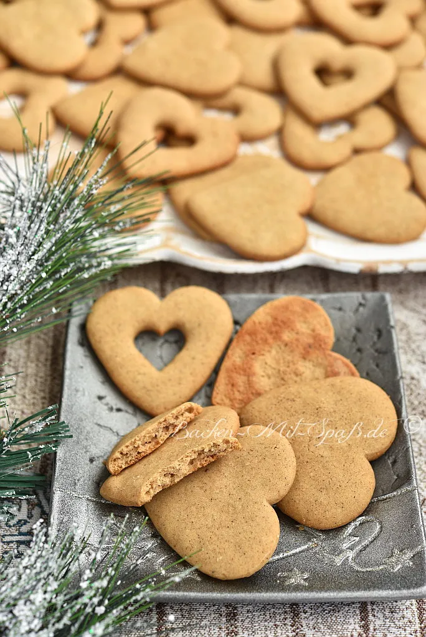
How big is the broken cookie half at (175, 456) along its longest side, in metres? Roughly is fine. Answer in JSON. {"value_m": 0.06}
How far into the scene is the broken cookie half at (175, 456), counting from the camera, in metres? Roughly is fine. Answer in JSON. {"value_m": 0.38}
